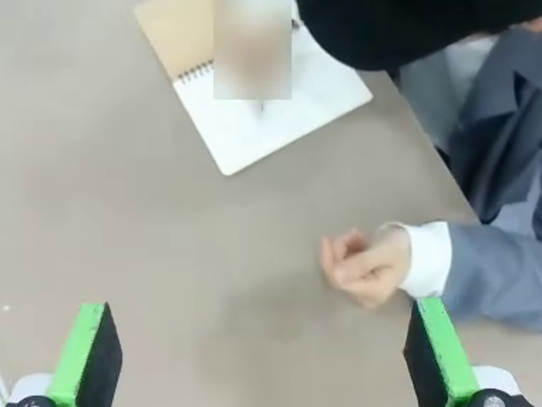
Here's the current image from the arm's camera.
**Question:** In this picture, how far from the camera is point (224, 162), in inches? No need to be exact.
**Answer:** ~24 in

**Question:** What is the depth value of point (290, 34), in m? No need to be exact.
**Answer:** ~0.63 m

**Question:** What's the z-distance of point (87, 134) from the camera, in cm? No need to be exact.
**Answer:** ~62 cm

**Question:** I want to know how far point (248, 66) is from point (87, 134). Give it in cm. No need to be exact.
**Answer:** ~22 cm

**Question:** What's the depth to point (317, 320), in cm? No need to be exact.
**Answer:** ~55 cm

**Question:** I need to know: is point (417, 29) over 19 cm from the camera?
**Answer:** Yes

